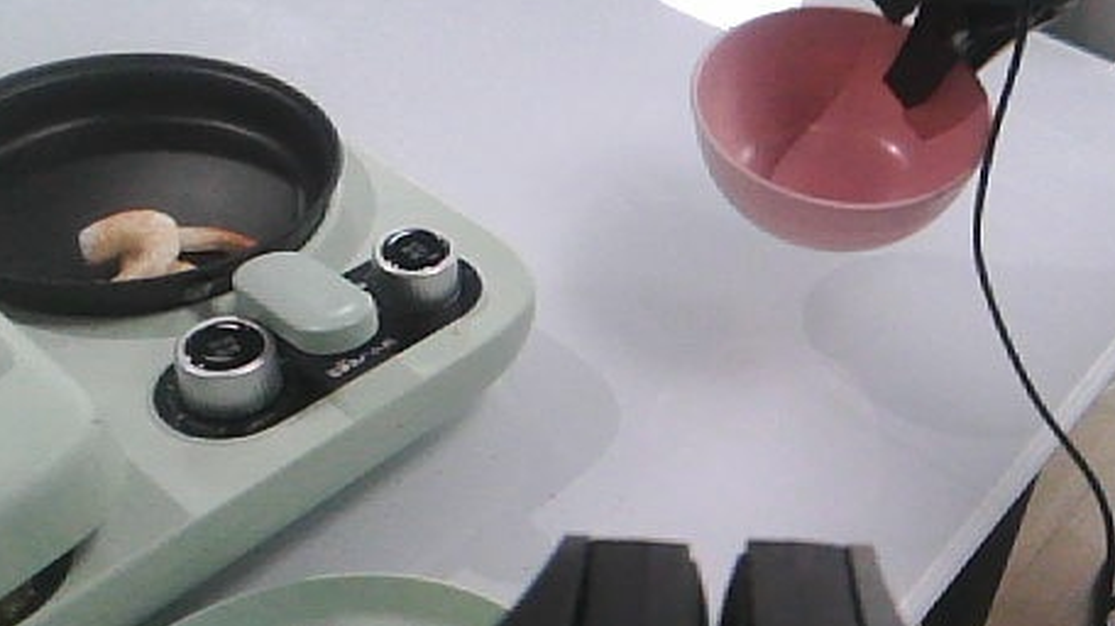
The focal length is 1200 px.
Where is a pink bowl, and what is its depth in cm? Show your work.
Pixel: (810, 145)
Edges: (715, 47), (945, 206)
Apparent size = sqrt((945 - 715)**2 + (206 - 47)**2) = 280 px
Actual size ~ 12.9 cm
Depth = focal length * actual size / apparent size = 1200 * 12.9 / 280 = 55.3 cm
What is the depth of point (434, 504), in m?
0.480
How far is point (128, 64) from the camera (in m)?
0.548
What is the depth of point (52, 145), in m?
0.530
